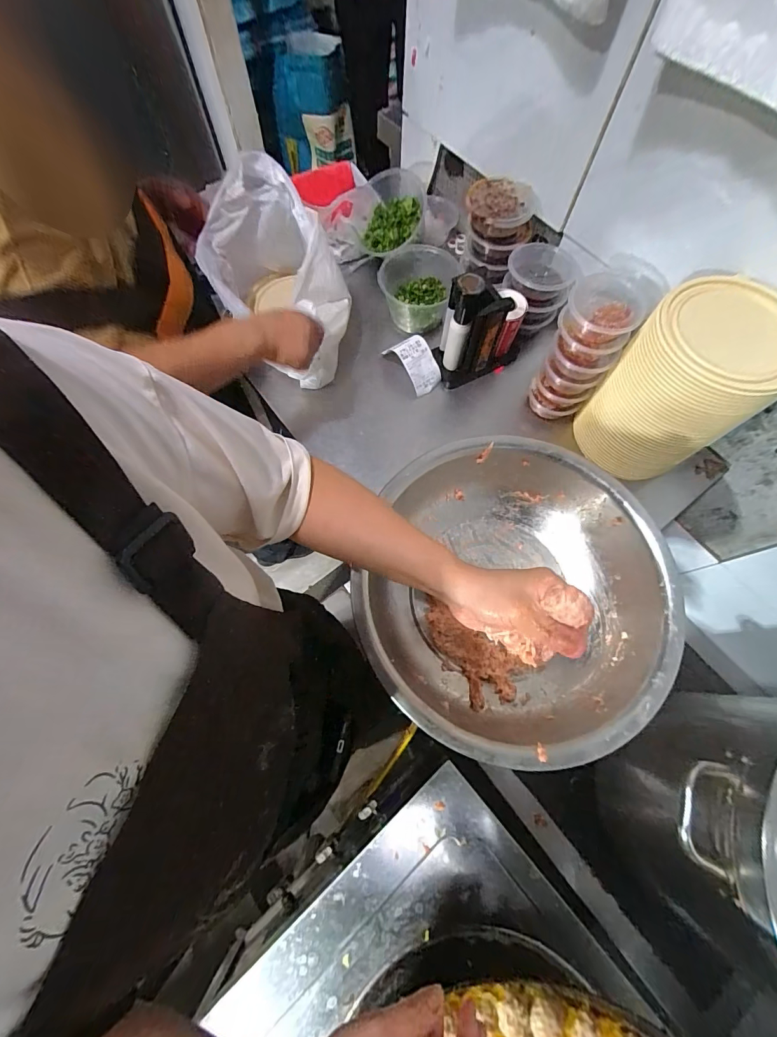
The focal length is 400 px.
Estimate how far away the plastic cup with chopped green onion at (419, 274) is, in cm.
70.8
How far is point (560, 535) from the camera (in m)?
0.45
